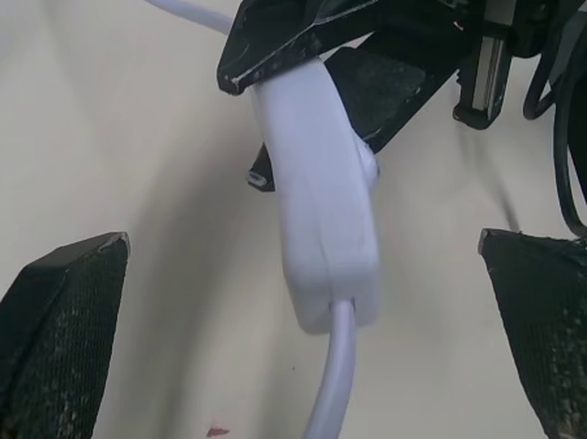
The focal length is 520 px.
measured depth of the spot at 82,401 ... 7.6 cm.
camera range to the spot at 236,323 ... 19.4 cm.
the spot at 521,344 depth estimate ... 9.0 cm.
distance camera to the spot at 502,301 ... 9.7 cm.
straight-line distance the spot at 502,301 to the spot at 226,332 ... 11.6 cm.
